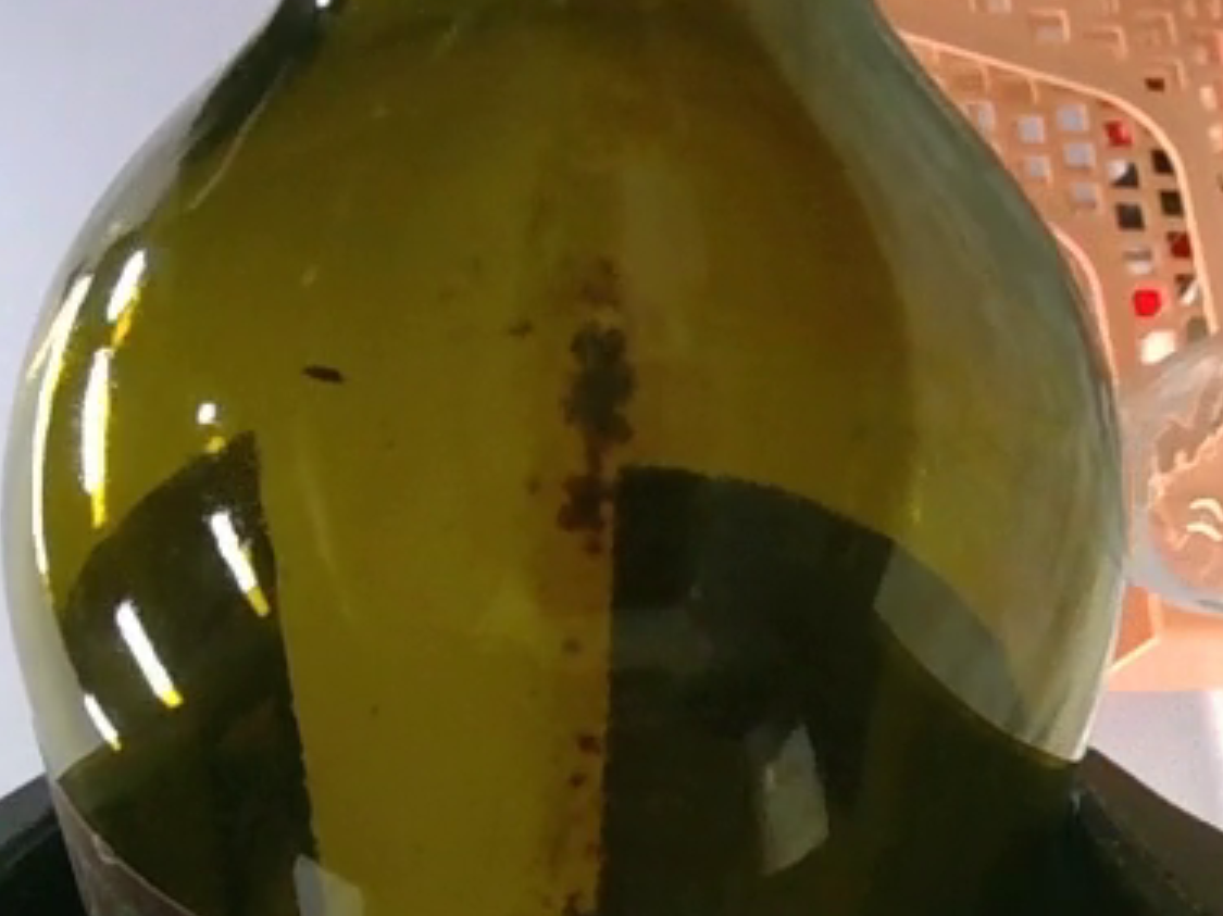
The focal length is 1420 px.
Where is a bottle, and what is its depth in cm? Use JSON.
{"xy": [565, 519], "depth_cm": 6.5}
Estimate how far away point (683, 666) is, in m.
0.068
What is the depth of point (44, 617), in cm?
7.5
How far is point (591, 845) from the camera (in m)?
0.070
